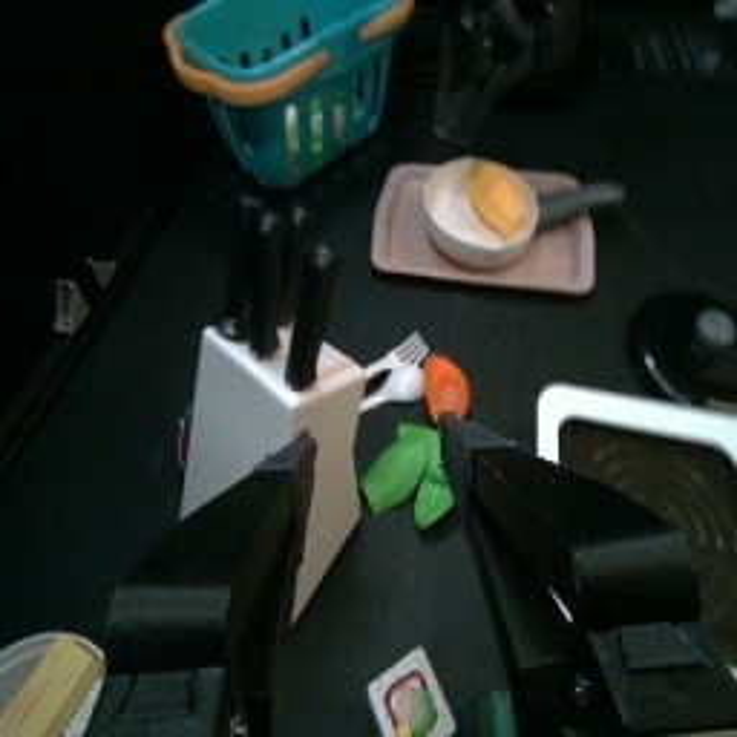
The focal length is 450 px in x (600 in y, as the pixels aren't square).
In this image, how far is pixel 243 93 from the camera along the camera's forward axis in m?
0.47

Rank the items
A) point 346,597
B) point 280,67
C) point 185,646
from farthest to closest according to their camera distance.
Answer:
point 280,67
point 346,597
point 185,646

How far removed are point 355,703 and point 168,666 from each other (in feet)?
0.86

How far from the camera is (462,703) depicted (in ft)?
0.97

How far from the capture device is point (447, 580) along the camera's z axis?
1.103 feet

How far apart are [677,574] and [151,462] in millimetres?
406

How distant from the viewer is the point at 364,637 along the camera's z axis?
1.040 feet

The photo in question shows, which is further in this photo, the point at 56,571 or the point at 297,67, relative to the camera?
the point at 297,67

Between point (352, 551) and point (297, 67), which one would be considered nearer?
point (352, 551)

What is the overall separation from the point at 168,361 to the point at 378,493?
0.24 metres

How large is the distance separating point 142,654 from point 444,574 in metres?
0.30

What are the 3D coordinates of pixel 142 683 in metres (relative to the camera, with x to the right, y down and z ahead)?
(-0.035, 0.036, 0.068)

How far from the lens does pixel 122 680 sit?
68 mm

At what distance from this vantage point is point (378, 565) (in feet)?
1.12

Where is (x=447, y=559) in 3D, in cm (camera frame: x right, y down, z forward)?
(5.9, 10.7, 34.3)

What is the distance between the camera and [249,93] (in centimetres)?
47.1

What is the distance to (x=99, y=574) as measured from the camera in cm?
34.5
